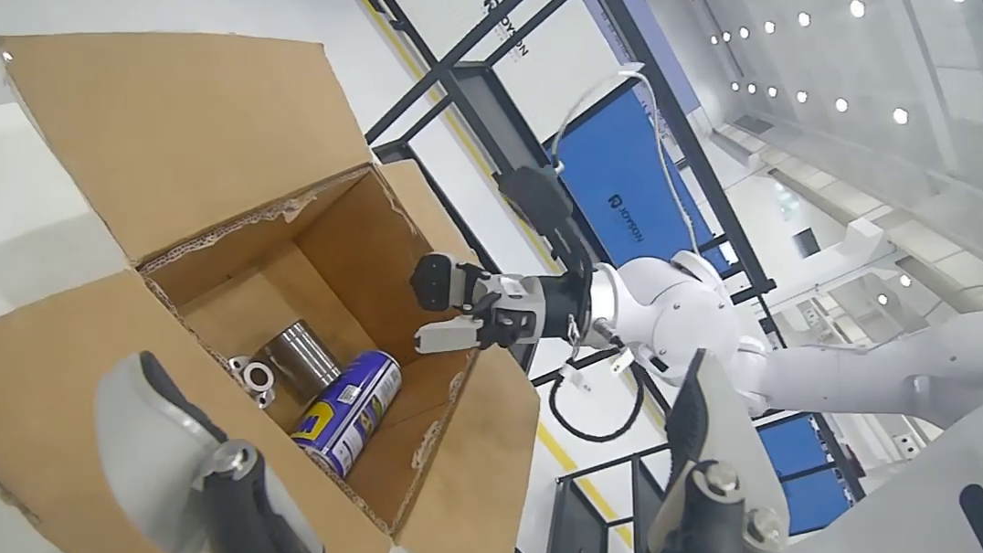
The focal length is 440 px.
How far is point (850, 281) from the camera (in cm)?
458.2
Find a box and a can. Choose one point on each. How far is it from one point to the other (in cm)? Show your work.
Box: at (225, 159), depth ~ 29.4 cm
Can: at (338, 424), depth ~ 40.8 cm
Offset in the image plane ~ 20.8 cm
Depth offset = 40.8 - 29.4 = 11.4 cm
Total distance = sqrt(offset in the image plane**2 + depth offset**2) = sqrt(20.8**2 + 11.4**2) = 23.7 cm
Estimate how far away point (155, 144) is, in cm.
25.0
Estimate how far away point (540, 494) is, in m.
1.94
